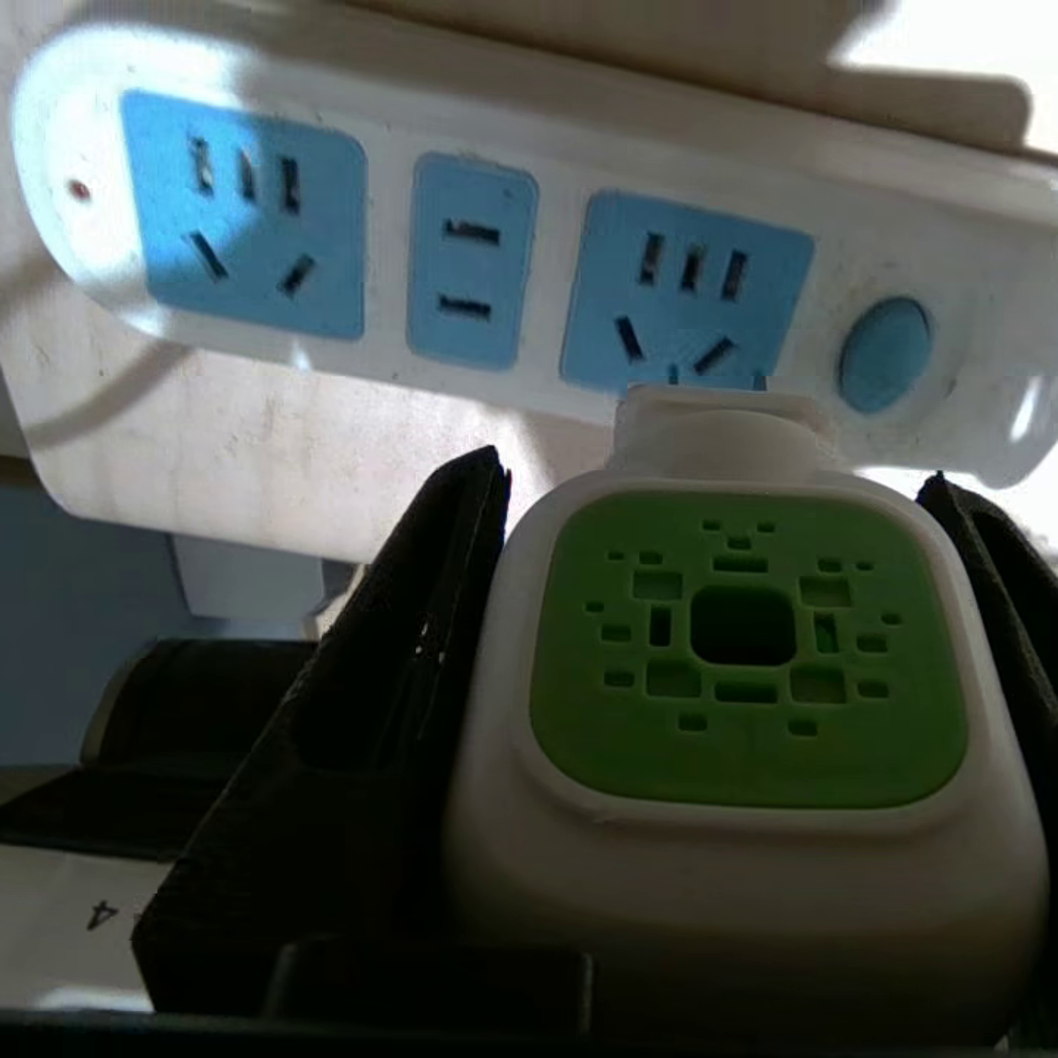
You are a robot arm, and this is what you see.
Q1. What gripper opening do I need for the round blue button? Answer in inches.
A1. 0.8

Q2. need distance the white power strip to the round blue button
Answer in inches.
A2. 2.8

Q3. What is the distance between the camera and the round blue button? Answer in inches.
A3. 6.8

